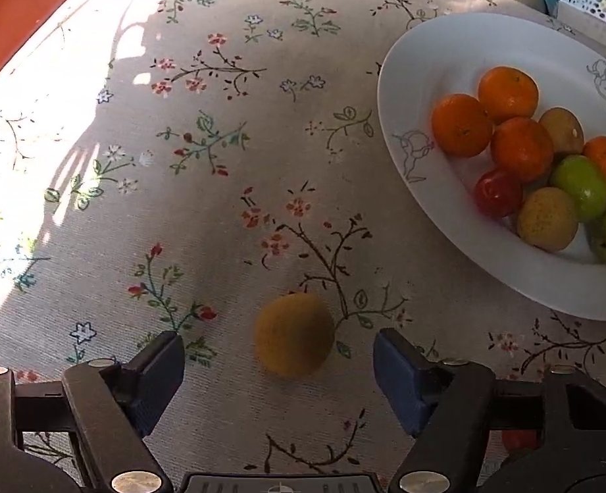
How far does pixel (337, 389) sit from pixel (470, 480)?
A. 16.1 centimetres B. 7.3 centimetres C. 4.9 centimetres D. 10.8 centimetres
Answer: D
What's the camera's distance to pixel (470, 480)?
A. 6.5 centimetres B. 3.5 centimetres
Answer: A
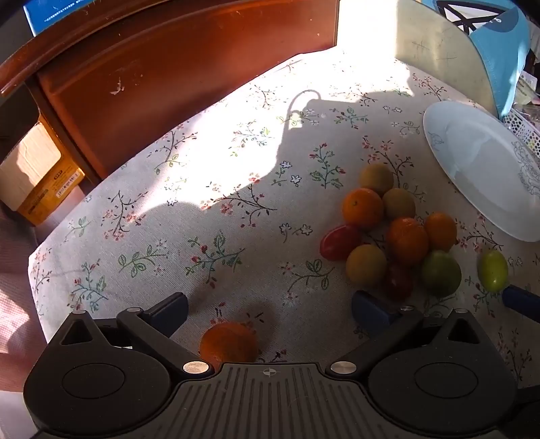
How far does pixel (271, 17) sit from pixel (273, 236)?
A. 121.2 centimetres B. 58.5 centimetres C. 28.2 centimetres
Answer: C
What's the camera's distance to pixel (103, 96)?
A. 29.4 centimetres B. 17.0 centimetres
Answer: B
